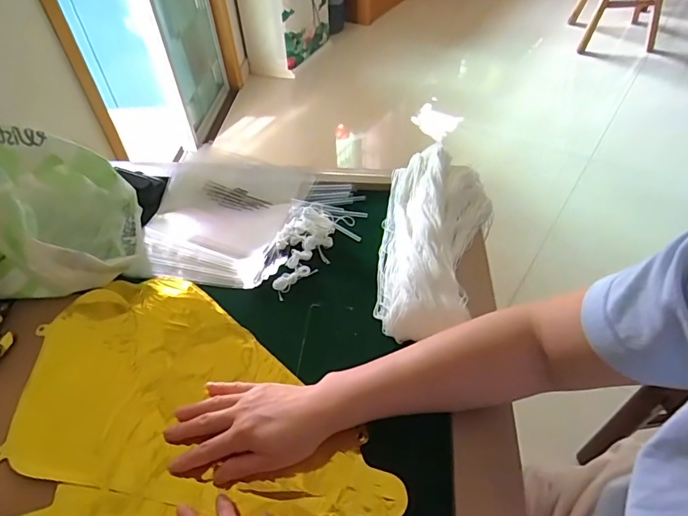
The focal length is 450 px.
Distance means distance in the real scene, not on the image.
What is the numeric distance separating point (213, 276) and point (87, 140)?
1.028 m

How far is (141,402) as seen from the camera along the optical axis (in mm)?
459

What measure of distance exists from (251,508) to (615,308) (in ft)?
1.095

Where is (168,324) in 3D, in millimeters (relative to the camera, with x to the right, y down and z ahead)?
(-210, 80, 523)

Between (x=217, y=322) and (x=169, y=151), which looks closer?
(x=217, y=322)

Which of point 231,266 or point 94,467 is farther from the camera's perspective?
point 231,266

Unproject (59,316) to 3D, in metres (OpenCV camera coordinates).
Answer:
(-0.353, 0.072, 0.532)

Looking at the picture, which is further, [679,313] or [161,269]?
[161,269]

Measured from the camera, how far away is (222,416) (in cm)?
42.2

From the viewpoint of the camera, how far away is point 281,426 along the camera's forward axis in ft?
1.332

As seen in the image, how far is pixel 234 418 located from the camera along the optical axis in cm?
41.9

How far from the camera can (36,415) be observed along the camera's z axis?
44.3 centimetres

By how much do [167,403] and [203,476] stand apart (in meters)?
0.088

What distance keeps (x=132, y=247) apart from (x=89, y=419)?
0.764ft

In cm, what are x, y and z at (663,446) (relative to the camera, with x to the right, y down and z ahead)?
(18.3, 10.9, 28.2)

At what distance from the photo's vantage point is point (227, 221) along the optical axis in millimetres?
656

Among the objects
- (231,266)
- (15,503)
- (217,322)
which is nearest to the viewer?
(15,503)

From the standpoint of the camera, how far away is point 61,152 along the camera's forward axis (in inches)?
22.41

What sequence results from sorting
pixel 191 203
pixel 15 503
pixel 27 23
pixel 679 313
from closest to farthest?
pixel 679 313
pixel 15 503
pixel 191 203
pixel 27 23

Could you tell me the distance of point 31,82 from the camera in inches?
45.72

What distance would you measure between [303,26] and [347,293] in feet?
8.326

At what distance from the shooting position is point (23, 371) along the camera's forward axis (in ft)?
1.590

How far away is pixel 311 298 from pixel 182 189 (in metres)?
0.301
